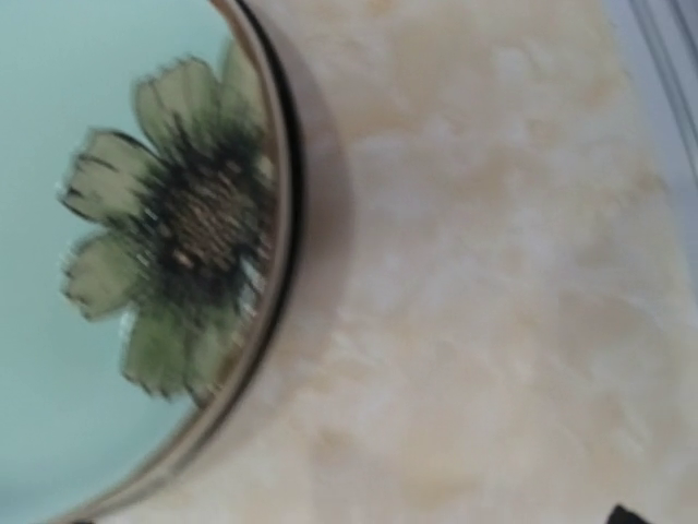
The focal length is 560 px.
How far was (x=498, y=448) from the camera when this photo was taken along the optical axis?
18.0 cm

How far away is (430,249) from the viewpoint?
188mm

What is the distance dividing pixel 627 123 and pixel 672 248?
0.160 feet

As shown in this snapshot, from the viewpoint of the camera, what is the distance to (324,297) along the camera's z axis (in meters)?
0.188

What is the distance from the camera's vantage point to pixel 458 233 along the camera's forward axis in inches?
7.41

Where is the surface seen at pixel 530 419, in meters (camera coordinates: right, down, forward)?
(0.064, 0.054, 0.181)

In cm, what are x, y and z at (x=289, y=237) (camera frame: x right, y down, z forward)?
(-1.4, -0.7, 14.8)

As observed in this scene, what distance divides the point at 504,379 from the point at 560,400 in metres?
0.021

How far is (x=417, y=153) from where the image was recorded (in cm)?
19.2

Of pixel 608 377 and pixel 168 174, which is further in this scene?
pixel 608 377

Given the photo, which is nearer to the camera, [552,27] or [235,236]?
[235,236]

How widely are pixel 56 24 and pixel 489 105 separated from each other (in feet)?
0.509

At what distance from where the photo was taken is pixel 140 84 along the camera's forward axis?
164 mm

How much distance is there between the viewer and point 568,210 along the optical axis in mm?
187

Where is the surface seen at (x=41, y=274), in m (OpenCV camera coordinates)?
(-0.096, 0.004, 0.164)

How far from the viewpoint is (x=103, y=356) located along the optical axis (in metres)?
0.156

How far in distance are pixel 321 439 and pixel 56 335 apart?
0.303ft

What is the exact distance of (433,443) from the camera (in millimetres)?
182

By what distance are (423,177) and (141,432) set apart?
0.122 meters

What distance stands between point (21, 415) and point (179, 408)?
0.195 ft

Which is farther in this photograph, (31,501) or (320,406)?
(320,406)
